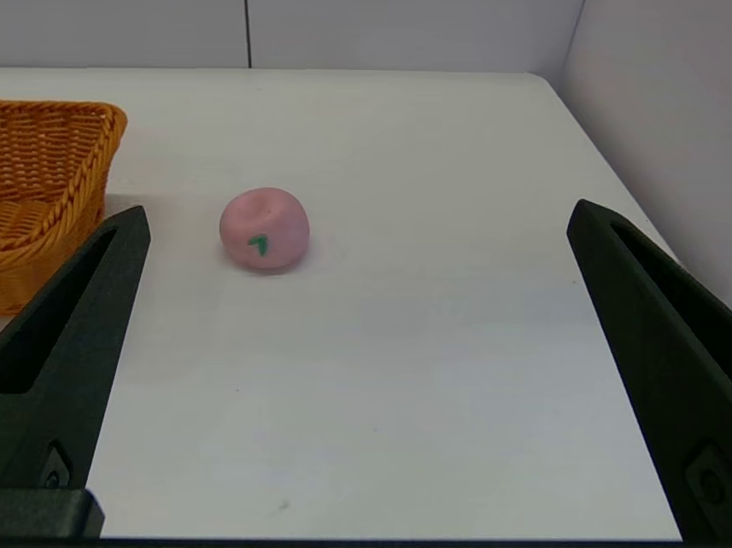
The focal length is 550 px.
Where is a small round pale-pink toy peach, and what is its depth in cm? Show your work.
Position in the image: (264, 230)
Edges: (219, 230), (310, 230)
Span in the image = 310 - 219 = 91 px
Real span ≈ 5.9 cm
Distance from the camera = focal length × real span / span in the image = 550 × 5.9 / 91 = 35.7 cm
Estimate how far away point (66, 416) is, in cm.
8.1
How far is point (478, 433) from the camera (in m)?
0.273
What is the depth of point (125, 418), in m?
0.281
